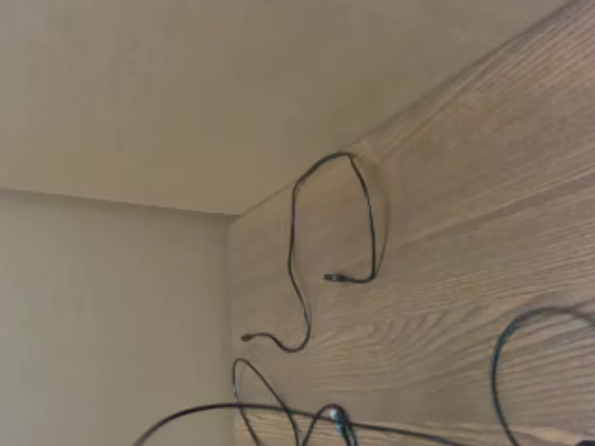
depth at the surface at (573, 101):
56cm
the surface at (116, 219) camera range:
114cm
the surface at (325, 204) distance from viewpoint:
92cm
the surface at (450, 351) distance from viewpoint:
66cm
